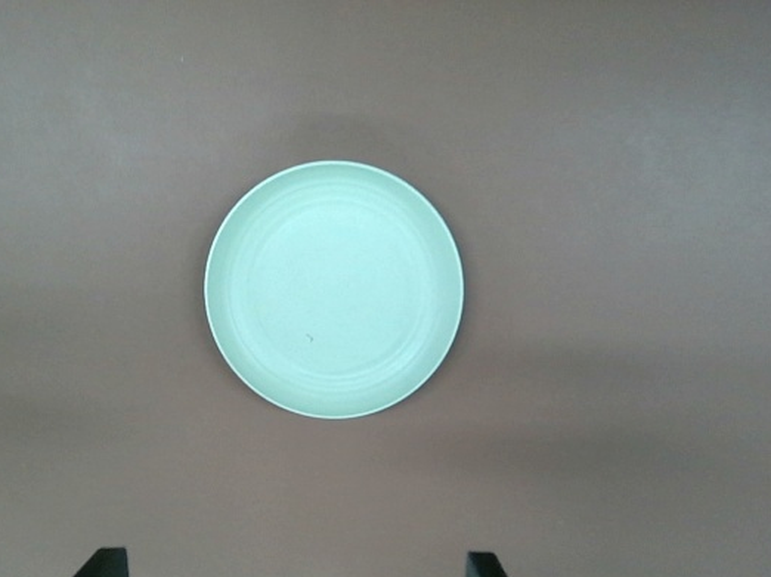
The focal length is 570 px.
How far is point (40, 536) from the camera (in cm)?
58.3
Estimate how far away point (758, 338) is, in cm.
52.0
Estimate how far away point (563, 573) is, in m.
0.574
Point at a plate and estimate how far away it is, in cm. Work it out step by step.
Pixel: (334, 287)
Endpoints: (242, 198), (424, 380)
Apparent size = √((424 − 242)² + (380 − 198)²) = 257 px
Real size ≈ 22.4 cm
Distance from the camera = focal length × real size / apparent size = 570 × 22.4 / 257 = 49.7 cm
